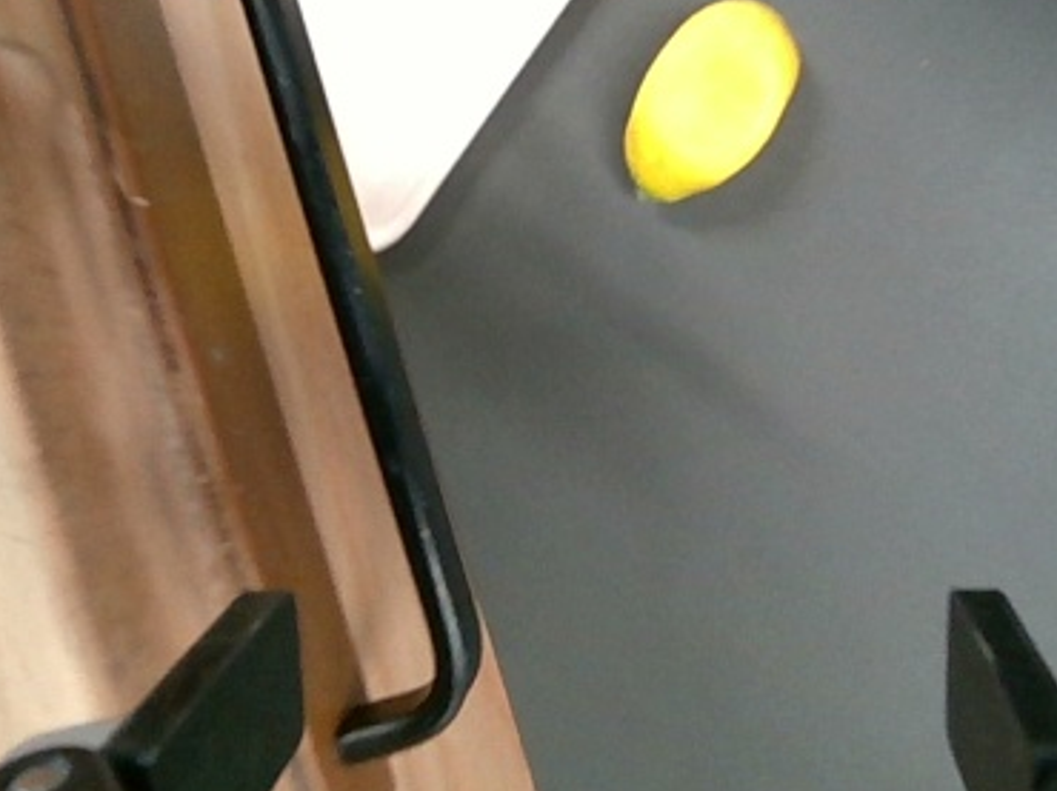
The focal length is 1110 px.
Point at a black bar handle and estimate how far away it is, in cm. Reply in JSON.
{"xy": [378, 729], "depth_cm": 20.0}
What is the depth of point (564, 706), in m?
0.485
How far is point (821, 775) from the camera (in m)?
0.478
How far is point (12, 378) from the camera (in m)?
0.155
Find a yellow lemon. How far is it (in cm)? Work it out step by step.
Pixel: (721, 75)
Edge pixels: (646, 196), (770, 10)
Size in pixels = √((770 - 646)² + (196 - 10)²) = 224 px
True size ≈ 8.6 cm
Distance = focal length × true size / size in pixels = 1110 × 8.6 / 224 = 42.6 cm
